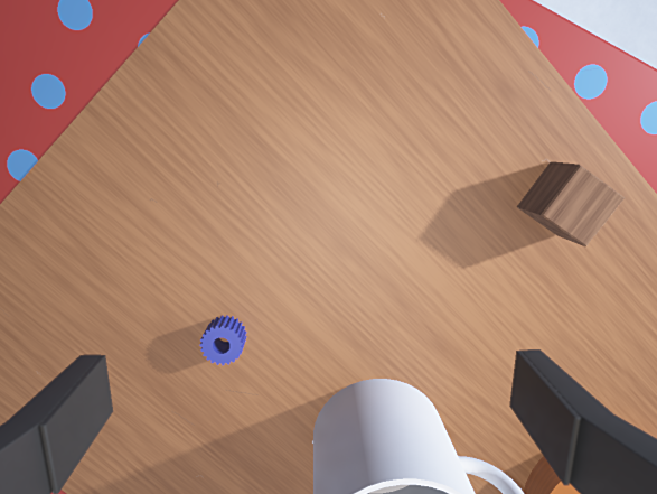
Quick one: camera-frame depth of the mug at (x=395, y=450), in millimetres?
~239 millimetres

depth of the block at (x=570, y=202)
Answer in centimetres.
~25.6 centimetres

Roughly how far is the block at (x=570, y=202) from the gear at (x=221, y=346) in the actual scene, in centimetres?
~22.0 centimetres

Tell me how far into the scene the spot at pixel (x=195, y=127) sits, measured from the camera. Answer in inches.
~10.7 inches

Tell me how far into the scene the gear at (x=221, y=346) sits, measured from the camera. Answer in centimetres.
~29.4 centimetres

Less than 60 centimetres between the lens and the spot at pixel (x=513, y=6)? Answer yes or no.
Yes

